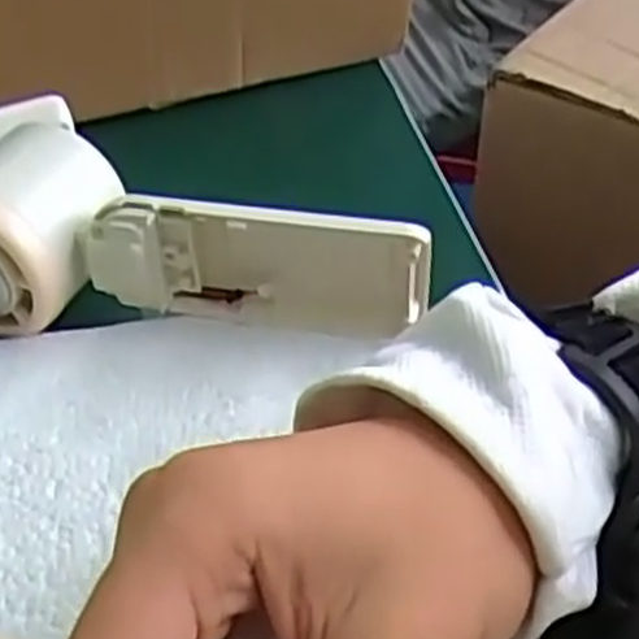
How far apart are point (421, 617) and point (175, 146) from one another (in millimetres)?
308

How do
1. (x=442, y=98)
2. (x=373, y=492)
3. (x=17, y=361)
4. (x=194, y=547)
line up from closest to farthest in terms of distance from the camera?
(x=194, y=547)
(x=373, y=492)
(x=17, y=361)
(x=442, y=98)

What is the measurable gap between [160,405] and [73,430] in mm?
28

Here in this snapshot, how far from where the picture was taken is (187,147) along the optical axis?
46.0 cm

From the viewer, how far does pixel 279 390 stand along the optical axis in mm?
318

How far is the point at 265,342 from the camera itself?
13.08 inches

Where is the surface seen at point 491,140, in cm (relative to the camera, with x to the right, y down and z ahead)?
(8.4, -8.8, 51.0)

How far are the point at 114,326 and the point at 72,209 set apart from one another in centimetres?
4.8

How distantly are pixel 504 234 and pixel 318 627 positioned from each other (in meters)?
0.384

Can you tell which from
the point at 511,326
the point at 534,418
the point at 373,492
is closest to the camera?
the point at 373,492

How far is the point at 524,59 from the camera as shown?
19.24 inches

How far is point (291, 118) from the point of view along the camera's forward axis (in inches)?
18.33

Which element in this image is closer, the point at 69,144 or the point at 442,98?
the point at 69,144

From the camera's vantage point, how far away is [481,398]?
9.13 inches

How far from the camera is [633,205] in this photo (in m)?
0.508

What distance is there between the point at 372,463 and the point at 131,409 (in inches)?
4.79

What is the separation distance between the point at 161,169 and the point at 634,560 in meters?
0.290

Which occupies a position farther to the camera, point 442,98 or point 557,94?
point 442,98

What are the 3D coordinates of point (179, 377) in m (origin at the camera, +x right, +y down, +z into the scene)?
(-0.044, 0.018, 0.322)

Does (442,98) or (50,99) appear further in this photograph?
(442,98)

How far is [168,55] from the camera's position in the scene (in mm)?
422

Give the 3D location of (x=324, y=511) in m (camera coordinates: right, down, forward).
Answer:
(0.001, 0.037, 0.199)

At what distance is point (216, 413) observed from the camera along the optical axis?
31.1cm
